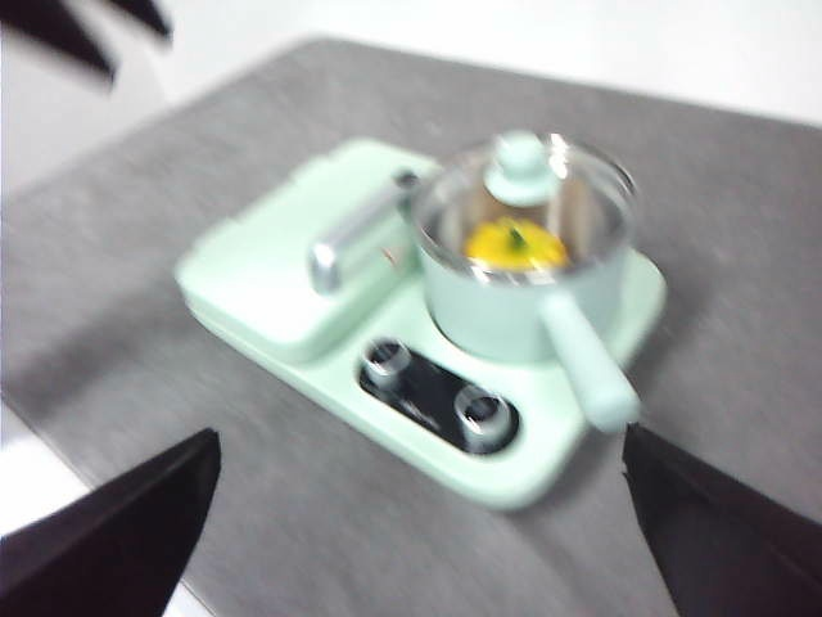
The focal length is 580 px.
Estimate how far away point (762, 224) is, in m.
0.580
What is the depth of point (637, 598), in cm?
35.5
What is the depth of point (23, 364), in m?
0.569
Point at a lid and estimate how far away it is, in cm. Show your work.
Position in the image: (495, 224)
Opposite edges: (426, 251), (620, 167)
Span in the image = √((620 − 426)² + (251 − 167)²) = 211 px
True span ≈ 15.4 cm
Depth = focal length × true span / span in the image = 580 × 15.4 / 211 = 42.3 cm
